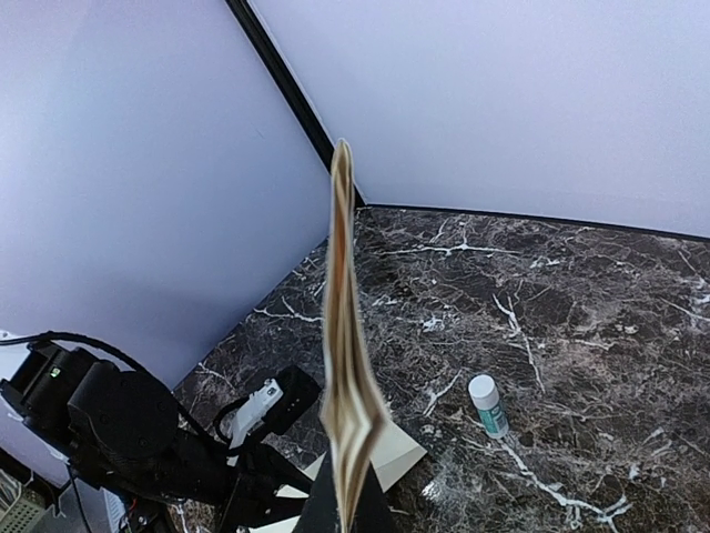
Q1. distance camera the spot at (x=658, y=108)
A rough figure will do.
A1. 32 cm.

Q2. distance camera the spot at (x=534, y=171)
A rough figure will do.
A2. 53 cm.

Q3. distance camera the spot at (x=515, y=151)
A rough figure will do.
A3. 54 cm.

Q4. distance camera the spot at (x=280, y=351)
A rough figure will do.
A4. 62 cm.

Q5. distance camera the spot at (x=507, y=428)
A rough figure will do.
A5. 34 cm.

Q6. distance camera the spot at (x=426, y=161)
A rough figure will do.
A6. 69 cm.

